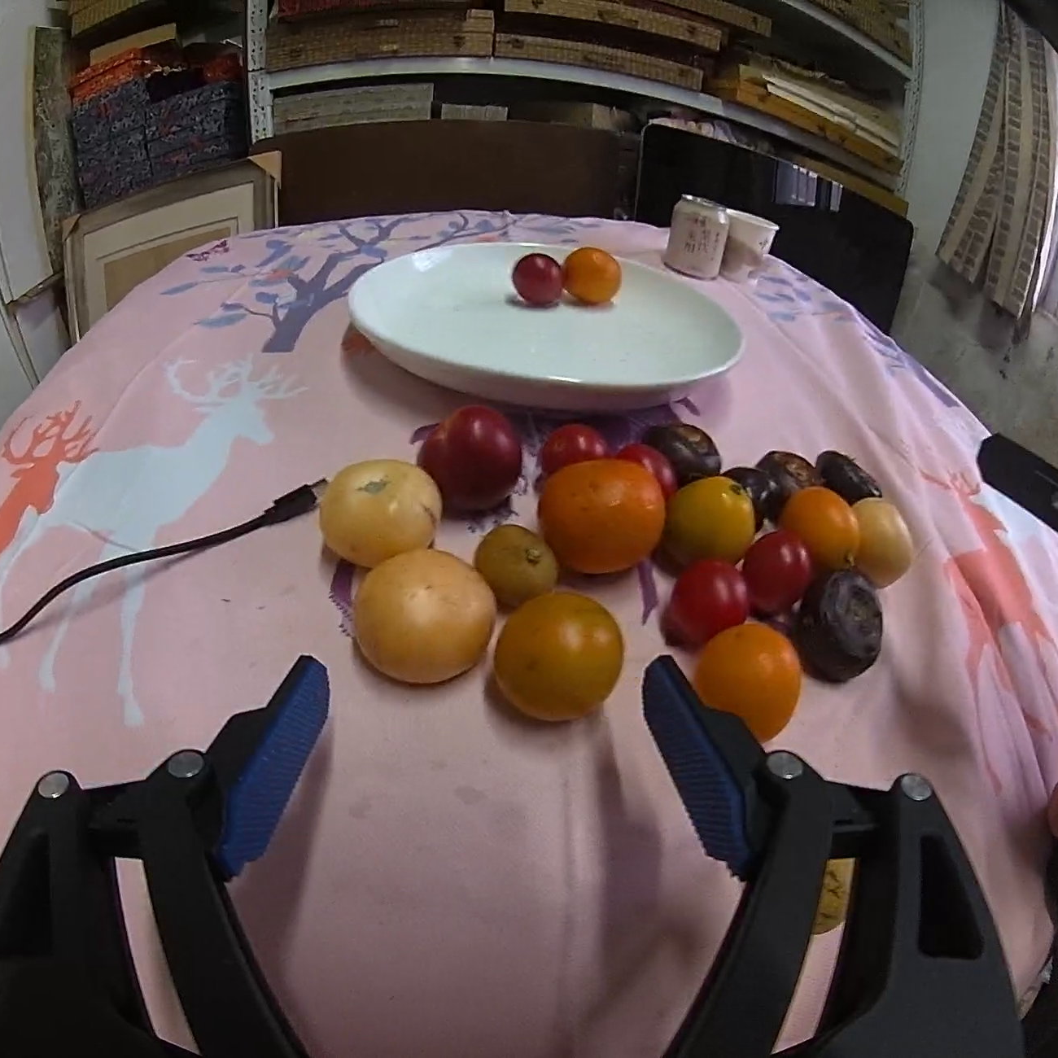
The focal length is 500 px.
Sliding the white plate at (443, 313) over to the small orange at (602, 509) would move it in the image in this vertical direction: down.
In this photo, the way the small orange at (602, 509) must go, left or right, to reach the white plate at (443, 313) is left.
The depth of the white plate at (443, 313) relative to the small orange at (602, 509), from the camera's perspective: farther.
